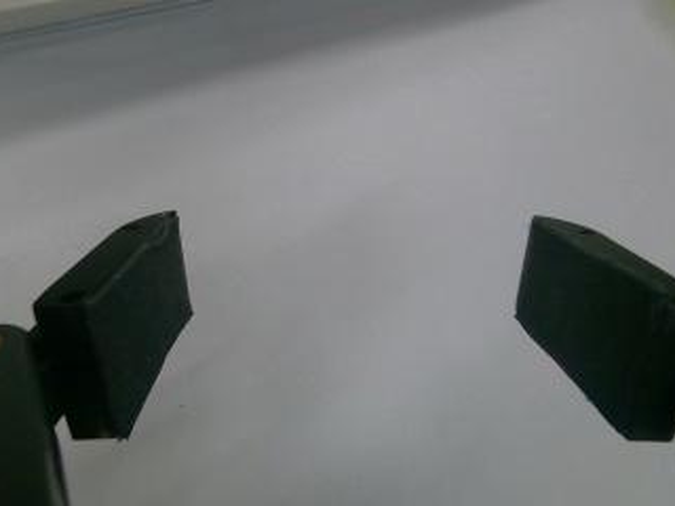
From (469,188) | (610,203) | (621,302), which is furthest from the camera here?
(610,203)

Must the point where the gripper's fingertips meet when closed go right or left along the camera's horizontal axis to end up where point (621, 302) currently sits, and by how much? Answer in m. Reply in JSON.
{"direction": "right", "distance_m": 0.048}

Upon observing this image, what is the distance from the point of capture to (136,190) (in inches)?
6.51

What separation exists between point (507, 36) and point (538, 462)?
223mm

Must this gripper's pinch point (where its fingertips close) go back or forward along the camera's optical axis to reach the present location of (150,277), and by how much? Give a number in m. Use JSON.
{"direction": "back", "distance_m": 0.020}

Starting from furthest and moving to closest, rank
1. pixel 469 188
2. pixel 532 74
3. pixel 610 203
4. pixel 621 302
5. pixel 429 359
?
pixel 532 74, pixel 610 203, pixel 469 188, pixel 429 359, pixel 621 302

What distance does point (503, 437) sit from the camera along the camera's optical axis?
16.6 centimetres

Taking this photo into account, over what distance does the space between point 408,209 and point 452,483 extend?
0.105 m

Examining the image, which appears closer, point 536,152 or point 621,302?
point 621,302

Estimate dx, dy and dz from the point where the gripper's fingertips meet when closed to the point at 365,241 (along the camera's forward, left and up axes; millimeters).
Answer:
(76, -10, 0)

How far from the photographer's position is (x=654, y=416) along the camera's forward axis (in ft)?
0.259

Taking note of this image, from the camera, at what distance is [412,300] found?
179 mm

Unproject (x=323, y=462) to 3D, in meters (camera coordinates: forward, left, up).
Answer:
(0.146, 0.005, -0.067)

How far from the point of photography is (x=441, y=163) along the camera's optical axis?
0.695 feet

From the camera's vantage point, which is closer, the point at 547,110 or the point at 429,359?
the point at 429,359

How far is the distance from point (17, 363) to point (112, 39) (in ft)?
0.566

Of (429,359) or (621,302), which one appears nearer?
(621,302)

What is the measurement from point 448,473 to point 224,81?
6.97 inches

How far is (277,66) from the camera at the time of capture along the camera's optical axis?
208mm

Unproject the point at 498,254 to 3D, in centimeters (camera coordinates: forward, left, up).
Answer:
(19.9, -6.9, 0.0)

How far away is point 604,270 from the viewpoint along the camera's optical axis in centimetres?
8.4

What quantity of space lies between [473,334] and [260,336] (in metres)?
0.083

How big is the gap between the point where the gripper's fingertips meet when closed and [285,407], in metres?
0.072

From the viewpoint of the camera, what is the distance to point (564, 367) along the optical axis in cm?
9.5

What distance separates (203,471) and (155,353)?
0.065 metres

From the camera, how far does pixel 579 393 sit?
0.182 meters

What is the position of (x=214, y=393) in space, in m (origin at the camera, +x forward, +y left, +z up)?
(0.145, 0.040, -0.045)
